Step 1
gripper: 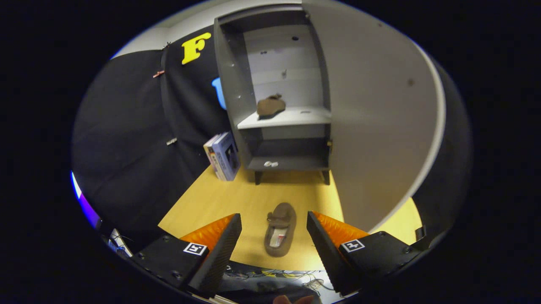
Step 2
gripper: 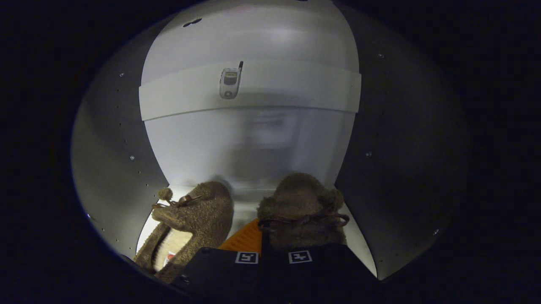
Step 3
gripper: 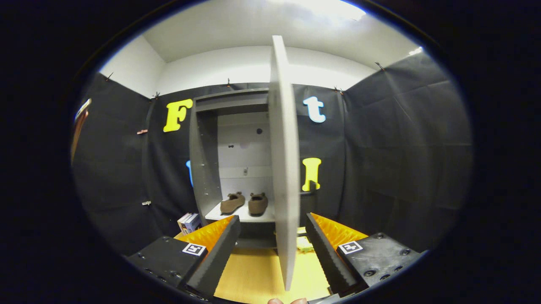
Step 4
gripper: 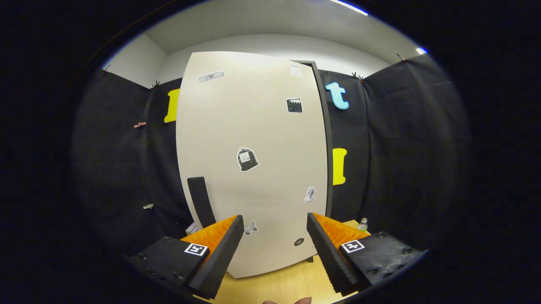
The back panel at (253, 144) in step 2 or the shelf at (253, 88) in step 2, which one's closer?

shelf

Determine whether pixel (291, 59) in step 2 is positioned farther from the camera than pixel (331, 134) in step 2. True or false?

false

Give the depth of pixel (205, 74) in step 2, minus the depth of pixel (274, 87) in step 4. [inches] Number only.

-6.1

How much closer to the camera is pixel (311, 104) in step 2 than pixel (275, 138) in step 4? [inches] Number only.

5.0

